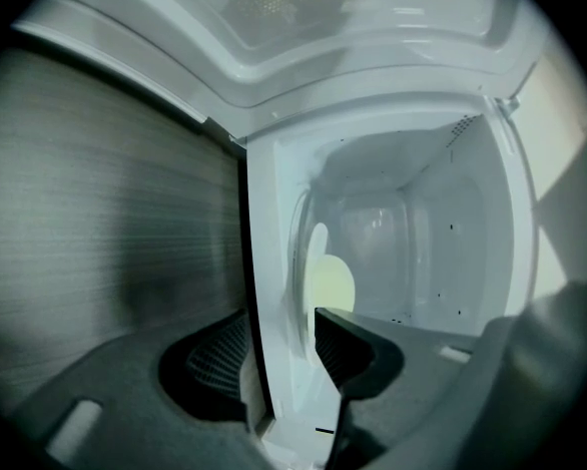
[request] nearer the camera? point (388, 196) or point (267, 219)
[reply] Point (267, 219), by the look of it.
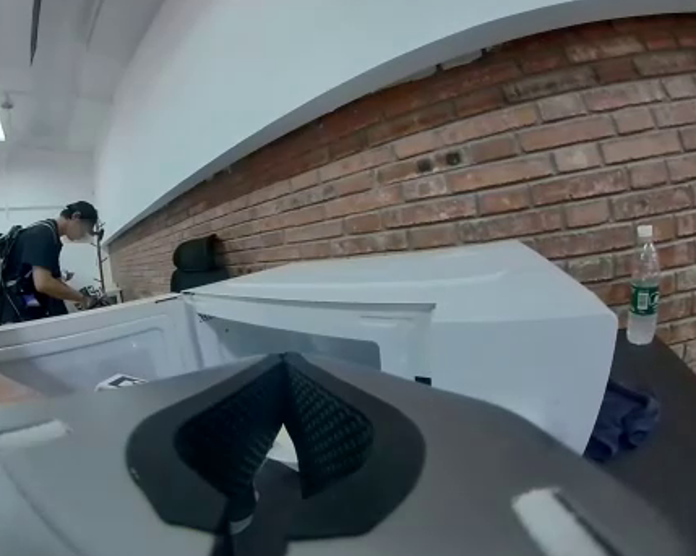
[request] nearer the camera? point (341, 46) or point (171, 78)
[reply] Point (341, 46), by the look of it.
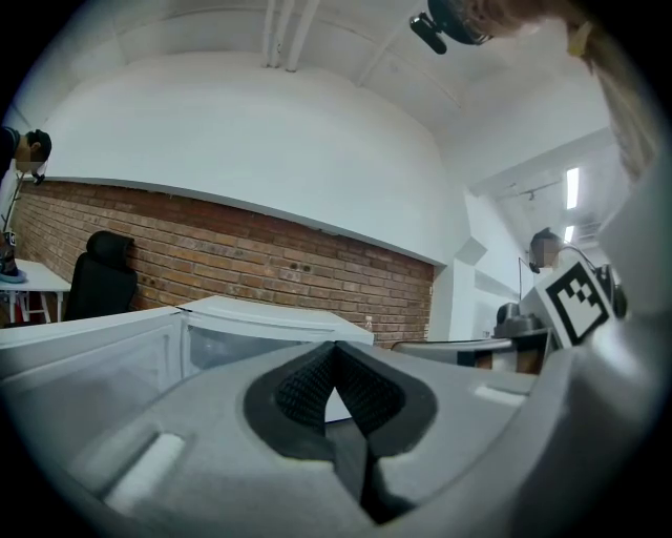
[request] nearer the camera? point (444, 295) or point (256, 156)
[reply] Point (256, 156), by the look of it.
